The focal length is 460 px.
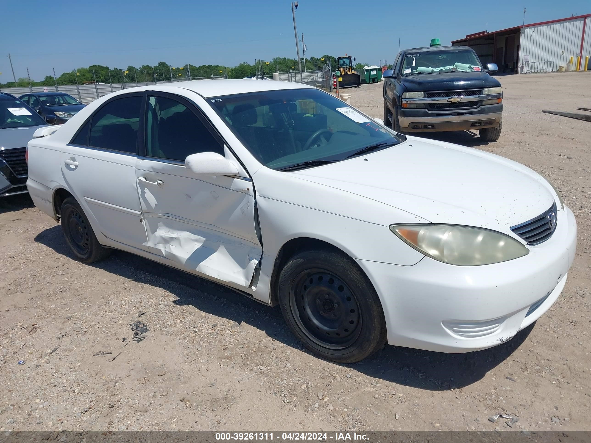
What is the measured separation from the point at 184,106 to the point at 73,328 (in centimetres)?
187

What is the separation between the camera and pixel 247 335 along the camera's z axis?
3209 mm

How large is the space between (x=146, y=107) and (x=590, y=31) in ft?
139

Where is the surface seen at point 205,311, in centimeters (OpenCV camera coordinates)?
(-70, 70, 356)

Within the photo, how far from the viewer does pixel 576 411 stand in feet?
7.65

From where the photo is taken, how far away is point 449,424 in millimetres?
2322

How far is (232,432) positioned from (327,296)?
2.95 feet

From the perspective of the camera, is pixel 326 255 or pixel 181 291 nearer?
pixel 326 255

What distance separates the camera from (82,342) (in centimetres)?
330

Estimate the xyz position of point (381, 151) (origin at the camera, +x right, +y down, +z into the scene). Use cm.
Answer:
(63, -51, 336)

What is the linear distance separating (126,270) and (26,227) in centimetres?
249

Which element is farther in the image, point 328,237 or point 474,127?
point 474,127

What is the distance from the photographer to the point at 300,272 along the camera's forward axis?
276 centimetres

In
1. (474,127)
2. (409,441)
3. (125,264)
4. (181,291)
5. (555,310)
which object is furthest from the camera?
(474,127)

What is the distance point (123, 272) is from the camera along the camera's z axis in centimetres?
441

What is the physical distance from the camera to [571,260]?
272cm

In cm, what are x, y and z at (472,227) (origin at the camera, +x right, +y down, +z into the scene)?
(90, 3, 235)

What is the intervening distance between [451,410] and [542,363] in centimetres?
73

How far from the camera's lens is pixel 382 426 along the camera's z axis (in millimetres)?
2338

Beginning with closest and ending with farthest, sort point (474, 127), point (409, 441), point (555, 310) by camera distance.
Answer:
point (409, 441)
point (555, 310)
point (474, 127)

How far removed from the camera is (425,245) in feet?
7.61

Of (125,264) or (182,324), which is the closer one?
(182,324)

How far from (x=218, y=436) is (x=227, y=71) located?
3812 centimetres
